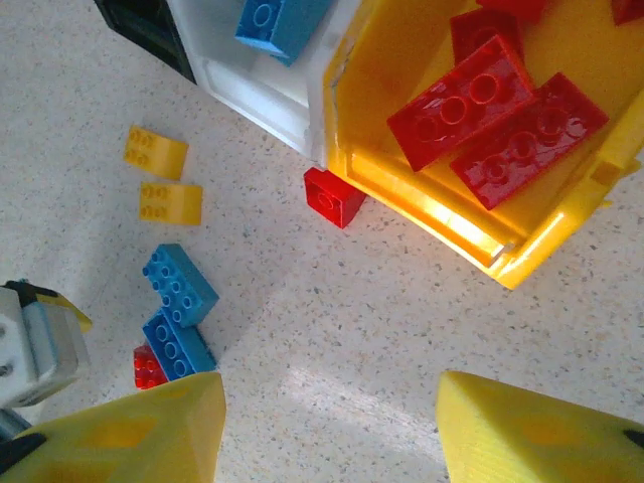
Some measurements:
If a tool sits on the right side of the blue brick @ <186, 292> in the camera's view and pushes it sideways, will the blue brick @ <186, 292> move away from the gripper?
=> yes
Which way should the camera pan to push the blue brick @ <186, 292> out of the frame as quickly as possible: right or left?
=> right
